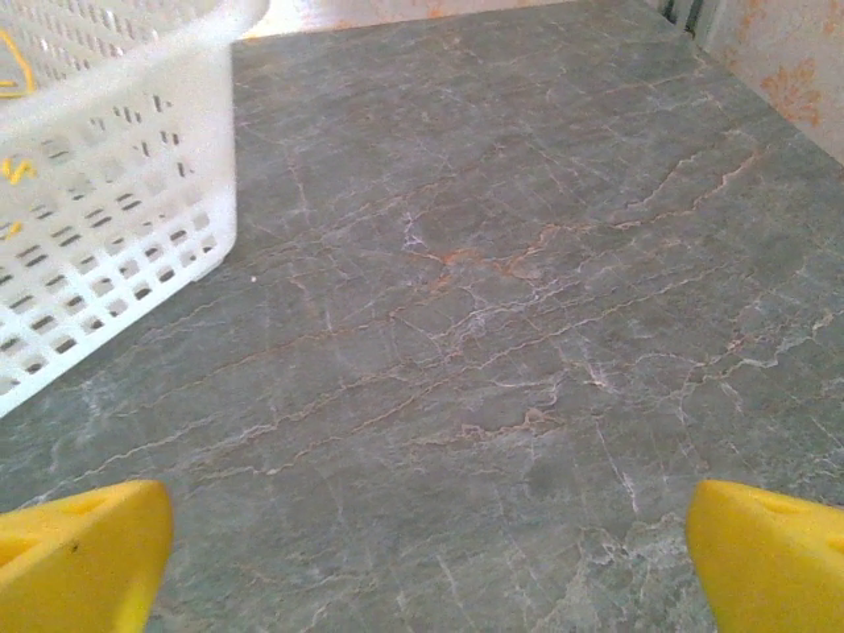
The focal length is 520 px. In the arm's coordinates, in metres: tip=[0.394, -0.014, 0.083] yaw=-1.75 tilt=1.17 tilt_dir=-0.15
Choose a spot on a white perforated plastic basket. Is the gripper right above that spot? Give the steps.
White perforated plastic basket: pixel (119, 148)
Going straight down, the gripper lands at: (444, 588)
Offset right in the image ≈ -0.091 m
Offset up in the image ≈ 0.101 m
Image right, in the arm's axes = (cos(yaw), sin(yaw)) = (cos(-1.75), sin(-1.75)) = (-0.178, -0.984)
Image up, in the arm's axes = (-sin(yaw), cos(yaw)) = (0.984, -0.178)
Move = offset right × image right + offset up × image up = -0.091 × (-0.178, -0.984) + 0.101 × (0.984, -0.178) = (0.116, 0.072) m
New position = tip + move = (0.394, -0.014) + (0.116, 0.072) = (0.510, 0.058) m
Distance to move = √(0.116² + 0.072²) = 0.137 m
Lined up (within 0.02 m)? 0.137 ≥ 0.02, so no
